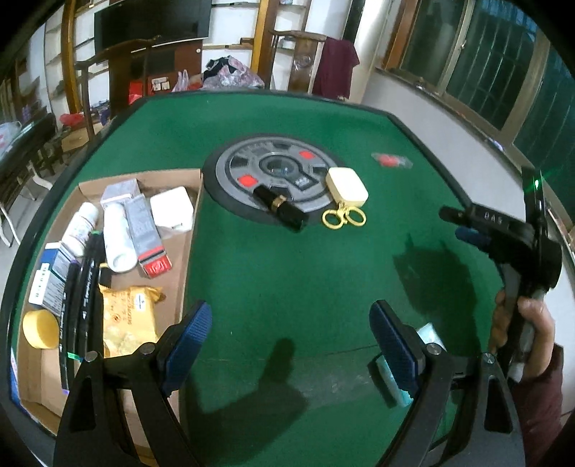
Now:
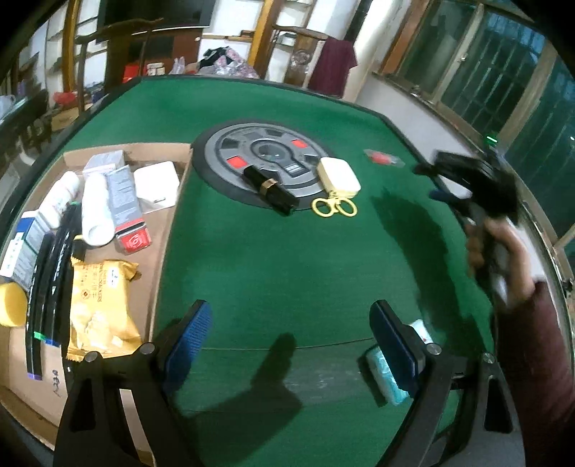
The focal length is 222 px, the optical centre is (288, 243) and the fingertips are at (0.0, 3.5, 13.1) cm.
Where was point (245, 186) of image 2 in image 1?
[257, 205]
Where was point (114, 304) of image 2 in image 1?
[143, 326]
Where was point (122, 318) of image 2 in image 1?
[151, 338]
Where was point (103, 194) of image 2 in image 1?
[123, 223]
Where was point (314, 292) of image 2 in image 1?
[324, 303]
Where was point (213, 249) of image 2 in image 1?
[229, 269]
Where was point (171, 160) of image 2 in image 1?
[183, 185]
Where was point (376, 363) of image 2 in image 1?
[384, 367]
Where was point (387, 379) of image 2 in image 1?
[393, 381]
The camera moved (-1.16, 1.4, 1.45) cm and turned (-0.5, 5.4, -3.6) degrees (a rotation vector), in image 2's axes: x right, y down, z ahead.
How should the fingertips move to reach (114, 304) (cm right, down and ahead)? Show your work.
In image 1: (143, 326)
Lens distortion: too large to triangulate
Estimated depth ≈ 11.2 cm
Right of the camera ≈ -11.8 cm
Down from the camera ≈ 4.1 cm
Offset = (right, down, depth) - fingertips = (-11.8, 4.1, 11.2) - (0.0, 3.5, 13.1) = (-11.8, 0.6, -1.9) cm
If I closed now, would that point be between the fingertips? no
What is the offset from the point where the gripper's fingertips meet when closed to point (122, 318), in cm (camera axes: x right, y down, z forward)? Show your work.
In image 1: (151, 338)
Lens distortion: too large to triangulate
Estimated depth ≈ 11.1 cm
Right of the camera ≈ -11.1 cm
Down from the camera ≈ 5.0 cm
Offset = (right, down, depth) - fingertips = (-11.1, 5.0, 11.1) - (0.0, 3.5, 13.1) = (-11.1, 1.5, -2.0) cm
If I closed now, would that point be between the fingertips? no
